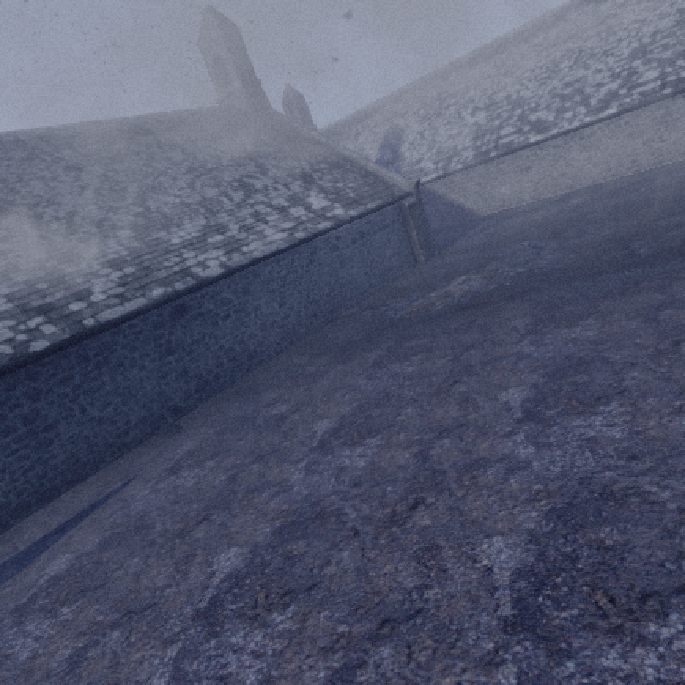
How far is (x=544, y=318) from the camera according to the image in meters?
10.3

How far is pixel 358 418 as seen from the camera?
29.1 ft

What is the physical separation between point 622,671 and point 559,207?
72.9ft

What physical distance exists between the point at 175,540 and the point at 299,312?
984cm

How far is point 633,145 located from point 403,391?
21.4 metres

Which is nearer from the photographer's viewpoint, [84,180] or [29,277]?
[29,277]

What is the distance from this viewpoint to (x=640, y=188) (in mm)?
20092

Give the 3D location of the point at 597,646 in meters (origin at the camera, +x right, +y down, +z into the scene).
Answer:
(1.86, 2.22, 3.63)

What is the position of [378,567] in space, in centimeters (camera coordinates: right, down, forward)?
(38, 234, 517)

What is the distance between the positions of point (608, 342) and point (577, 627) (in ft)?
18.2

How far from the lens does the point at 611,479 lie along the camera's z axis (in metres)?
5.22

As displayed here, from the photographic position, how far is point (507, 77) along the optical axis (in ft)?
95.7

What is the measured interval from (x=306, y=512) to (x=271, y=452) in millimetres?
2304

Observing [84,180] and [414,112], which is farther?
[414,112]

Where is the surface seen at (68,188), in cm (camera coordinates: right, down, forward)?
(-804, -451, 1483)

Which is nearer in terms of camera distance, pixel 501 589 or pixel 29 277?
pixel 501 589

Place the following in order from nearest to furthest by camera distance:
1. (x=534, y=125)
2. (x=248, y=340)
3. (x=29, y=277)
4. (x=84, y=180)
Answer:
(x=29, y=277), (x=248, y=340), (x=84, y=180), (x=534, y=125)

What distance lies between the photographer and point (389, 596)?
4.76m

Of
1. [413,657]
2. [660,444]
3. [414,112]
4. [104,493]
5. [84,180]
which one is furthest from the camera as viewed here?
[414,112]

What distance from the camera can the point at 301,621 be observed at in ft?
15.9

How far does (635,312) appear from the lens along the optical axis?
29.6 feet

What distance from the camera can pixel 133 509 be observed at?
8.54m

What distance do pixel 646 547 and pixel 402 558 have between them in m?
2.23
